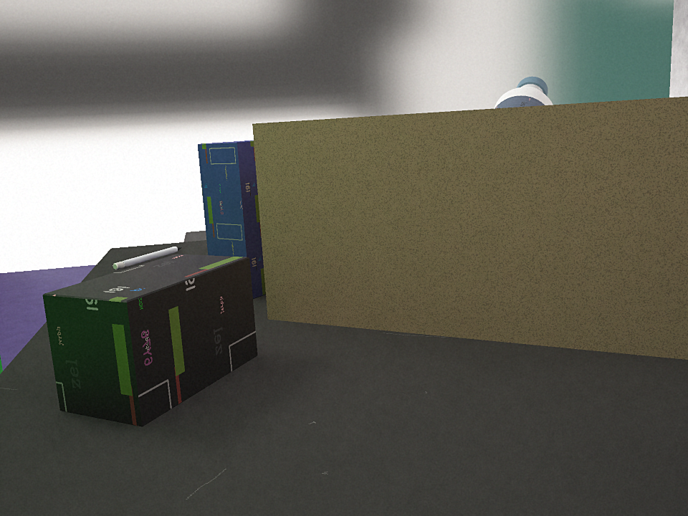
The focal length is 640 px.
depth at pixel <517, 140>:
17.4 inches
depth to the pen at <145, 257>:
33.9 inches
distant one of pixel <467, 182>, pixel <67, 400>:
pixel <467, 182>
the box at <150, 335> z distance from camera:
14.5 inches
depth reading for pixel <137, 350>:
14.2 inches
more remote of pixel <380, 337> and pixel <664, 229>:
pixel <380, 337>
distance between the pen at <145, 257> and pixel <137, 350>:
20.7 inches
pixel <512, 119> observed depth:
17.3 inches
